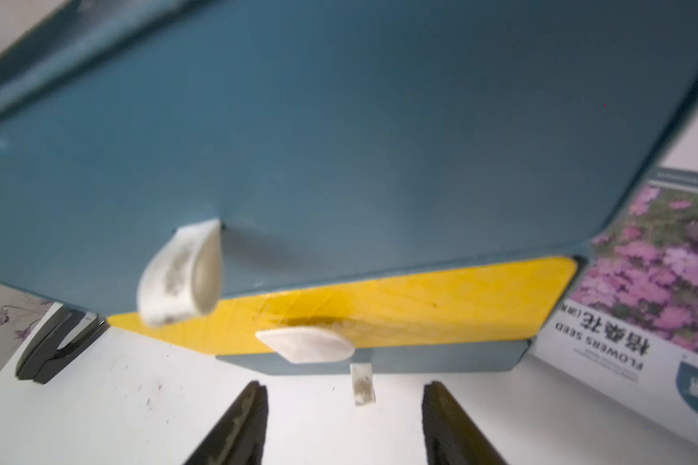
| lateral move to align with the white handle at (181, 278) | 3 centimeters to the left. |
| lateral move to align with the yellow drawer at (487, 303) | 5 centimeters to the right. |
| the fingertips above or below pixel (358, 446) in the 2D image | Above. |
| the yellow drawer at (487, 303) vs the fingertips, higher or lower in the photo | Higher. |
